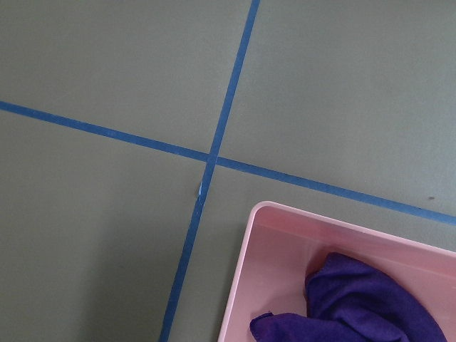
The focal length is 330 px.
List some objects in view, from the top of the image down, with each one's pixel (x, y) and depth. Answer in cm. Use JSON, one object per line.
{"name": "pink plastic bin", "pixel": [282, 244], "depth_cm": 36.6}
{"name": "purple cloth", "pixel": [350, 300], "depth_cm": 34.0}

